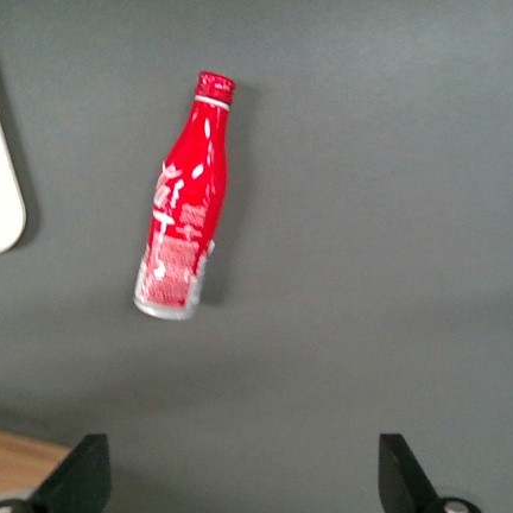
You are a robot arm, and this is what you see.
Hey, how wide's the bottle @ (189, 195)? Answer: Approximately 2 inches
I want to know how far the bottle @ (189, 195) is from the camera. Answer: Approximately 13 inches
Measure longest side of the bottle @ (189, 195). Answer: Approximately 7 inches
